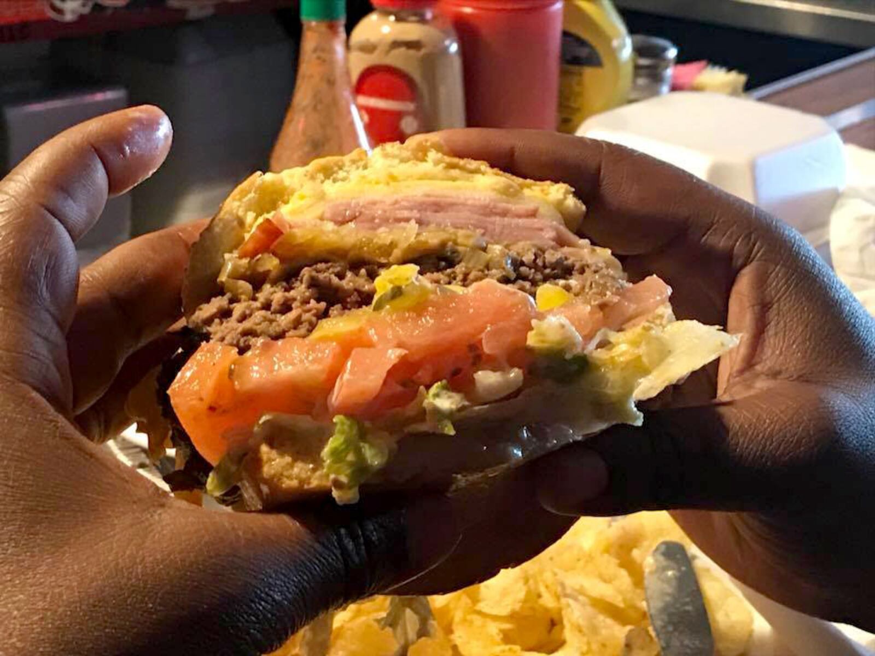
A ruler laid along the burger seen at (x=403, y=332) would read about 12.8 cm.
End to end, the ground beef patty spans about 10.1 cm.
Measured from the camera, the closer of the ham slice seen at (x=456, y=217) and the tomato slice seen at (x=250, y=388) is the tomato slice.
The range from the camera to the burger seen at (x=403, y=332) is 33.4 cm.
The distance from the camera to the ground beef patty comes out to 36.4 cm.
